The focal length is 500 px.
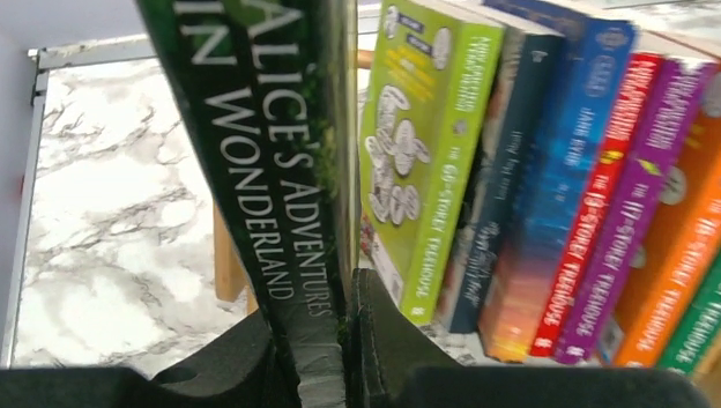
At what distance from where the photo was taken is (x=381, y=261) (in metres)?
0.369

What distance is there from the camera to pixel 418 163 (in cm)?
30.5

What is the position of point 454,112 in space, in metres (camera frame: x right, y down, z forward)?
(0.051, -0.049, 0.274)

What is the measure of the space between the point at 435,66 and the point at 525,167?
0.076 m

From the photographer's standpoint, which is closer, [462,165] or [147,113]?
[462,165]

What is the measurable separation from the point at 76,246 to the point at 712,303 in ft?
1.736

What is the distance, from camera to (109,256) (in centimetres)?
48.9

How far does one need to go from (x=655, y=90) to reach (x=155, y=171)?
1.471ft

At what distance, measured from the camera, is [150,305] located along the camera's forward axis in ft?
1.544

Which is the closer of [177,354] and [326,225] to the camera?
[326,225]

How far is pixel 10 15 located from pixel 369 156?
44.4 centimetres

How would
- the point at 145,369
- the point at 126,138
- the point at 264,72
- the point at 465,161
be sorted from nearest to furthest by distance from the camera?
the point at 264,72 → the point at 465,161 → the point at 145,369 → the point at 126,138

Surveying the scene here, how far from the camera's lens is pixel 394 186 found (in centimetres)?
34.4

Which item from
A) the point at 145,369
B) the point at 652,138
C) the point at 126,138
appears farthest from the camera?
the point at 126,138

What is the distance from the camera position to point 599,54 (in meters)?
0.230

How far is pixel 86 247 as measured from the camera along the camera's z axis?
1.620ft

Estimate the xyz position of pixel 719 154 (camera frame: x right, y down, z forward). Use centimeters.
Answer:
(17.8, -2.5, 24.8)

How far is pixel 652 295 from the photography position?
28.7 centimetres

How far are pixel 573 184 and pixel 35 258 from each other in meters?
0.499

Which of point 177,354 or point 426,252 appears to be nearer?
point 426,252

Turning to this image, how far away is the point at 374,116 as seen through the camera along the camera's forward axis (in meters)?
0.386

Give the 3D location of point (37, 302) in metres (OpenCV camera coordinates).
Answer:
(-0.315, 0.096, 0.478)

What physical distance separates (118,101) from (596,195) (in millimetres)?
492
